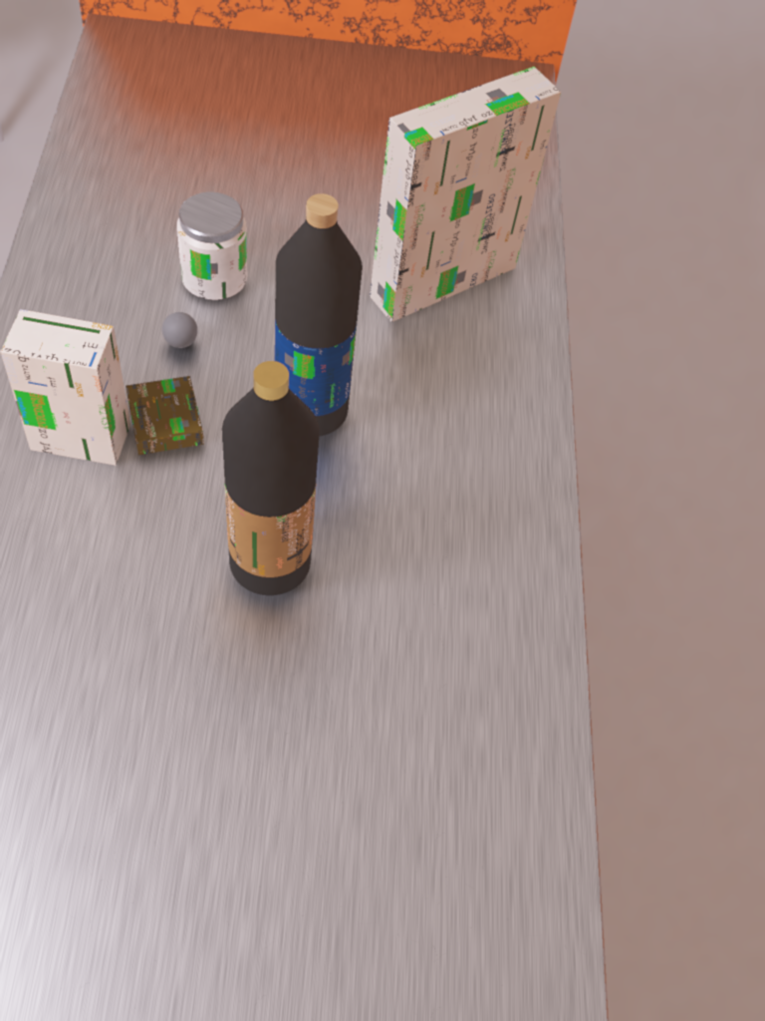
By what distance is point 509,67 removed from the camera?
1703mm

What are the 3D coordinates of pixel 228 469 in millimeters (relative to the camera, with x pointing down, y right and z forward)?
(-38, -141, 1011)

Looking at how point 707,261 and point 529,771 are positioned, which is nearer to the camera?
point 529,771

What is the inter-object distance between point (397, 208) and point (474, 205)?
106 mm

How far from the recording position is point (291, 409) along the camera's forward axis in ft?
3.150

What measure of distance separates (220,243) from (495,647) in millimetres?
576

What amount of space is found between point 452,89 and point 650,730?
109.7 centimetres

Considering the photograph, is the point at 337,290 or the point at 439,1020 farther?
the point at 337,290

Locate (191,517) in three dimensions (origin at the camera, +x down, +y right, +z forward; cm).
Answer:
(0.8, -21.0, 121.5)

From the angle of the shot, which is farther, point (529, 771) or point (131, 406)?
point (131, 406)

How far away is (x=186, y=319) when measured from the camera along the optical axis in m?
1.316

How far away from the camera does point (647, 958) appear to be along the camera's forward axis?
1.696 m

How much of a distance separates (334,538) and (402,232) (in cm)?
36.3

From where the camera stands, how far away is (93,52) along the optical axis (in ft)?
5.362

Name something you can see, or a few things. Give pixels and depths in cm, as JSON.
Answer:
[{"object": "ball", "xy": [179, 329], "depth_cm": 131.1}, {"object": "bottle", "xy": [270, 484], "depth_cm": 99.5}]

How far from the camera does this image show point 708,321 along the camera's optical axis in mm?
2441

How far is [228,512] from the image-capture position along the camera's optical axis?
1083 mm

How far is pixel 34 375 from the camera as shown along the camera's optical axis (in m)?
1.128
